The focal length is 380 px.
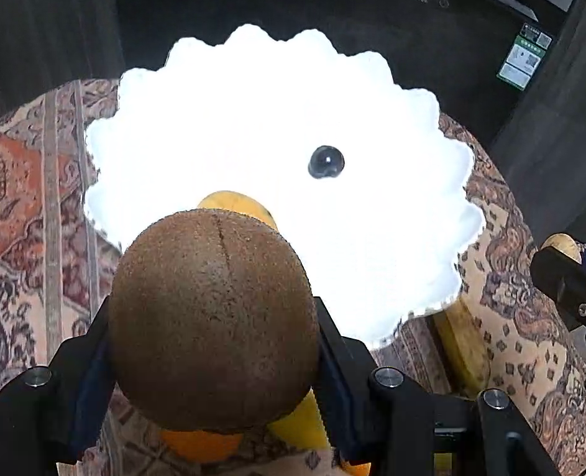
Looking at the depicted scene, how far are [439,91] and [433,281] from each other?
32.4 cm

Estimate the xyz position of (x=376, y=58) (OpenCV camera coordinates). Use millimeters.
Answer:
(84, -160, 319)

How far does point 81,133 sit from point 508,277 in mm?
419

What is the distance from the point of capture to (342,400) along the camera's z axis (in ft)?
0.257

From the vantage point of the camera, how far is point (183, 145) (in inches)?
11.64

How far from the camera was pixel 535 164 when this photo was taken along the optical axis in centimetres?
49.3

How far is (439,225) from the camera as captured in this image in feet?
0.907

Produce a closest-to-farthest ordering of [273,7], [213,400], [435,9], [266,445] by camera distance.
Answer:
[213,400]
[266,445]
[435,9]
[273,7]

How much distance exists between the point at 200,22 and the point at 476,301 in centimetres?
47.9

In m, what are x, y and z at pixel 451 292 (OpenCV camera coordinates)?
(0.097, 0.034, 0.218)

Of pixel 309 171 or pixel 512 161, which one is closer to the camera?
pixel 309 171

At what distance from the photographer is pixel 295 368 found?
86mm

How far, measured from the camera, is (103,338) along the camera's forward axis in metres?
0.086

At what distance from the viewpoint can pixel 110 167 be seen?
0.771ft

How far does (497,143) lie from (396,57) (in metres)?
0.197

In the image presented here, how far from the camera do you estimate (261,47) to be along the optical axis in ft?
1.047

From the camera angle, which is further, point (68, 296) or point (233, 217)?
point (68, 296)

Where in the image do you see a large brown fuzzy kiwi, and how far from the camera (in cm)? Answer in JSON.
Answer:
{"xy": [211, 319], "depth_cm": 8.0}
